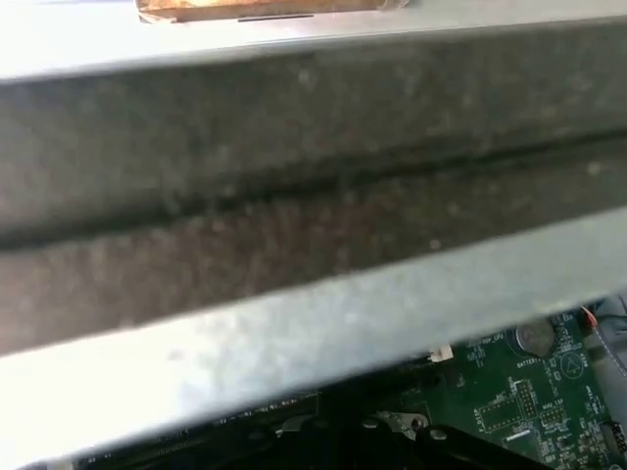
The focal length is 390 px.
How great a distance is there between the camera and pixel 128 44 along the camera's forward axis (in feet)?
0.67

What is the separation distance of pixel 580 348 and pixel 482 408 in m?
0.06

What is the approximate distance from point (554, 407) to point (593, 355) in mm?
36

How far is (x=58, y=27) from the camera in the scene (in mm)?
197

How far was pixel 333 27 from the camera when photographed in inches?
9.01

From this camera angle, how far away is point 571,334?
190 millimetres

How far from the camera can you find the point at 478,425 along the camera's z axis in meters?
0.17

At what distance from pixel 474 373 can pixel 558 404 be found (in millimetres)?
45

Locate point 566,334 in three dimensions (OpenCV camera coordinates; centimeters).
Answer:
(12.5, 4.7, 18.9)

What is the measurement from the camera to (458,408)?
0.562 ft

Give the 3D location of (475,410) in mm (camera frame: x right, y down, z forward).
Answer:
(73, 77, 172)

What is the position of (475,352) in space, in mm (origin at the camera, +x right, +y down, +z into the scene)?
(75, 53, 179)

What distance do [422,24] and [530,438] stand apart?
0.24m

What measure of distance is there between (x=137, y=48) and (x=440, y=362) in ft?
0.72

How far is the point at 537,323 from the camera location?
181 millimetres

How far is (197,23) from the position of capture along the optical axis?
21.4cm

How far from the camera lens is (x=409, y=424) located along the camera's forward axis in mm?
165

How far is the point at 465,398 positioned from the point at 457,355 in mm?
19
